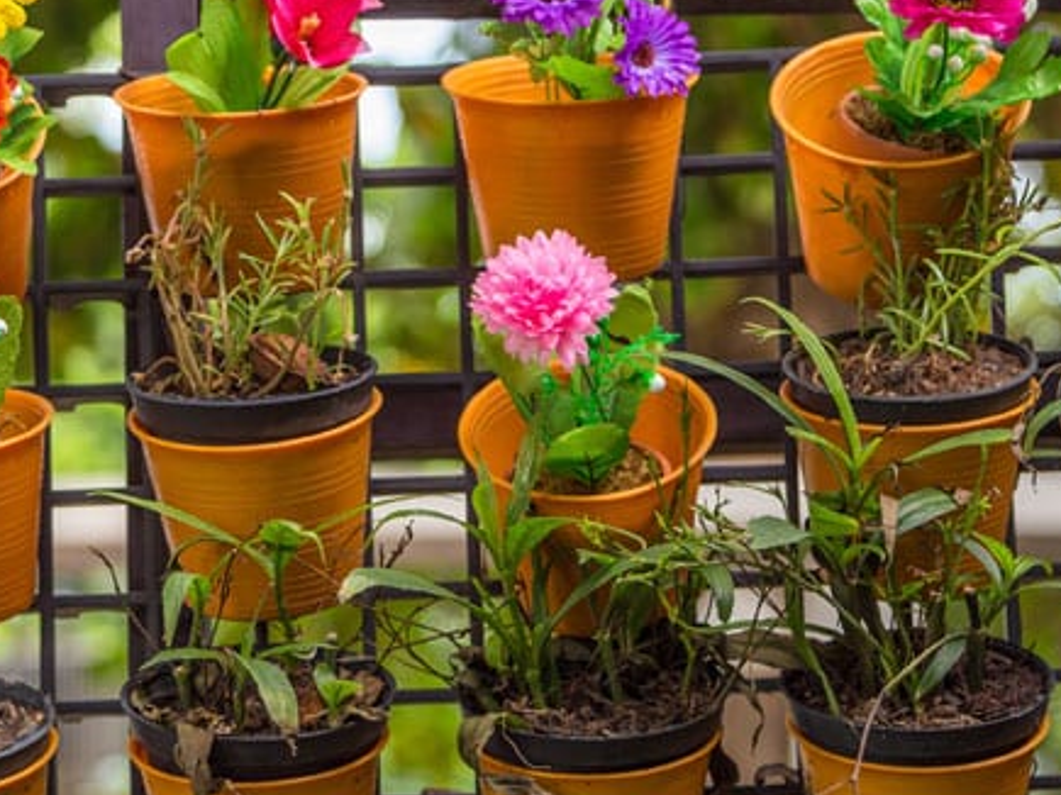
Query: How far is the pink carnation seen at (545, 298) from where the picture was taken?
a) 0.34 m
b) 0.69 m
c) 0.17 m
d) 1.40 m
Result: d
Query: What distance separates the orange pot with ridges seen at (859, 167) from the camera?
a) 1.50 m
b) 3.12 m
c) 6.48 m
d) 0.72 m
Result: a
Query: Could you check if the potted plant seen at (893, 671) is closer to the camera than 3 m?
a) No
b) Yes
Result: b
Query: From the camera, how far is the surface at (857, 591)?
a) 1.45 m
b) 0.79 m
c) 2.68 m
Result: a
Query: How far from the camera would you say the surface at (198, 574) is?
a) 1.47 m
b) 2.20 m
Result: a
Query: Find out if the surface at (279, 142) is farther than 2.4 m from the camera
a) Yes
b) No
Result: b
